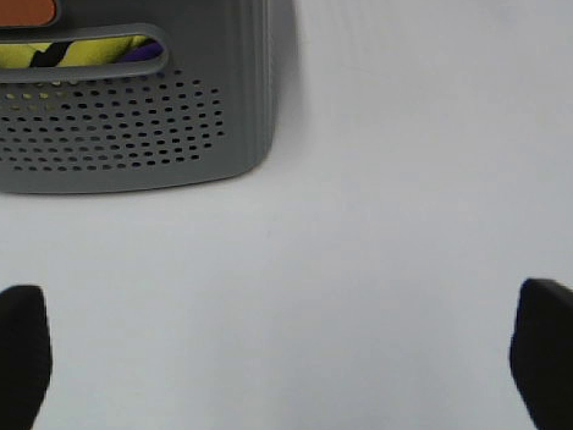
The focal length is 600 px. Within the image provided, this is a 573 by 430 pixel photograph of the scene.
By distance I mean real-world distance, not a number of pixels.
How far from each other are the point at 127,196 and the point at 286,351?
0.16 metres

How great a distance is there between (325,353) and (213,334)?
6.9cm

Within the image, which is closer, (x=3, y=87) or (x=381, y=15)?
(x=3, y=87)

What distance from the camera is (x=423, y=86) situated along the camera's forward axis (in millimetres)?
489

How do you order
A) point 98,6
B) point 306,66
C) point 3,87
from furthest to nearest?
point 306,66, point 3,87, point 98,6

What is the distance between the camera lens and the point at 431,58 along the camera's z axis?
50.8 centimetres

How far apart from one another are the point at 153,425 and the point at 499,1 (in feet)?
1.52

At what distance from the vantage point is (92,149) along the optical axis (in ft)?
1.27

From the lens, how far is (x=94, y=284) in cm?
39.4

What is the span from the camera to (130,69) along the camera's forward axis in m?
0.33

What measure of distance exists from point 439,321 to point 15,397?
0.983 ft

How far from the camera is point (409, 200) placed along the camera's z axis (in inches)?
16.68

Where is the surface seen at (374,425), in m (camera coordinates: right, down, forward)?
(0.048, 0.114, 0.342)

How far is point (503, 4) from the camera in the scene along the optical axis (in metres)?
0.55

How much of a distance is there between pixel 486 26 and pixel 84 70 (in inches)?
14.33

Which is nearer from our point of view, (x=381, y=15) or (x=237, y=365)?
(x=237, y=365)

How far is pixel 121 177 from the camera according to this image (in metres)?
0.41

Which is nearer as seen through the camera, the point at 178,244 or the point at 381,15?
the point at 178,244

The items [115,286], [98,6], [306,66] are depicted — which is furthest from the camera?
[306,66]

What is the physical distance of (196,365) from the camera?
36.2 cm

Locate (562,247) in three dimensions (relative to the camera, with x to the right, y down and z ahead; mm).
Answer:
(179, 20, 400)

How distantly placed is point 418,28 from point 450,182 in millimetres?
175

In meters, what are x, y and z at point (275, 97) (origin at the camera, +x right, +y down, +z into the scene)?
(-0.009, -0.096, 0.486)
